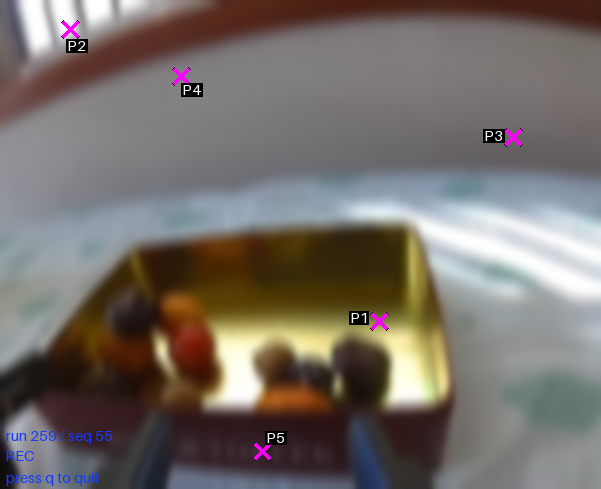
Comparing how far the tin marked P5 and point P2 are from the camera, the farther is point P2.
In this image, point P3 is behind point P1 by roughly 12 inches.
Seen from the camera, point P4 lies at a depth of 25 inches.
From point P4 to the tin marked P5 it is 25 inches.
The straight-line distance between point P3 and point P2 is 39 inches.
